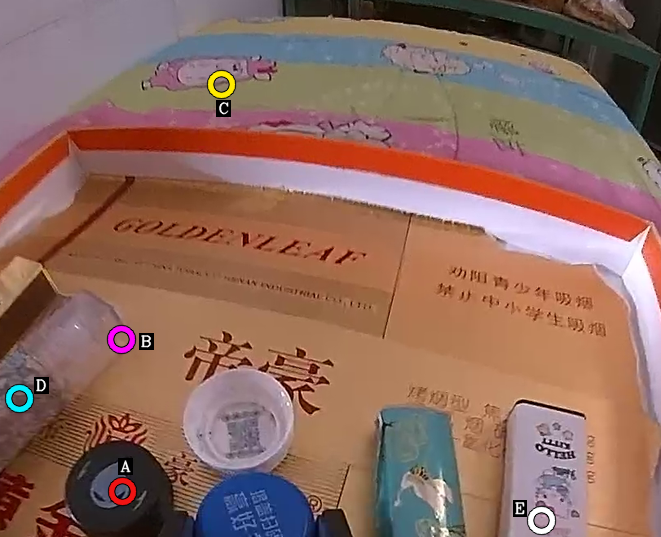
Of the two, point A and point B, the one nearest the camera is point A.
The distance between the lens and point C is 384 mm.
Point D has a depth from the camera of 121 mm.
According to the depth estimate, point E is 111 mm from the camera.
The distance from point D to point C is 323 mm.
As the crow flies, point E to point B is 139 mm.
